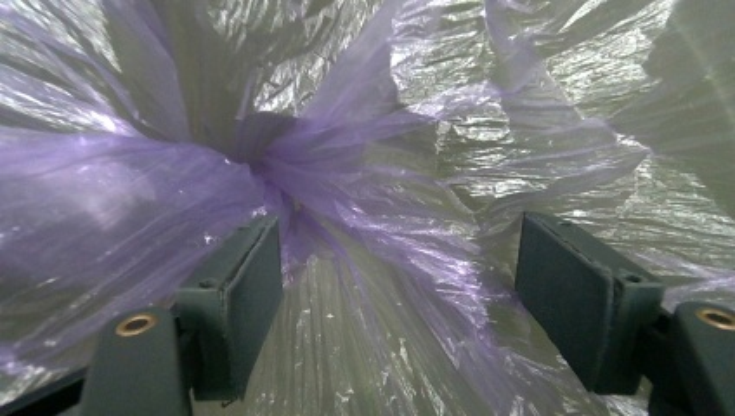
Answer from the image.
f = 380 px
the surface at (494, 155) distance from lens	10.0 cm
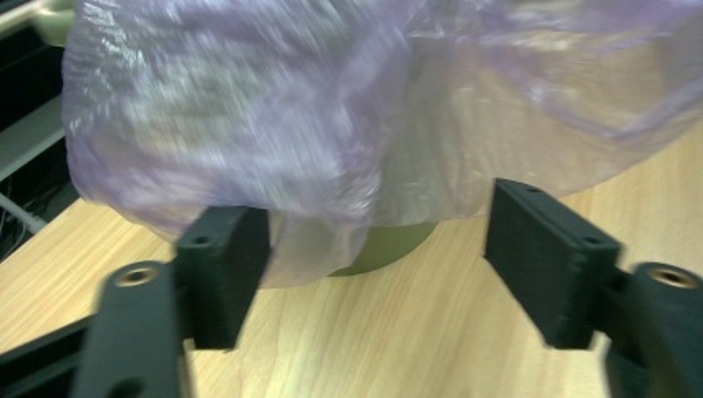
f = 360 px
the surface at (511, 362) distance from lens	19.2 cm
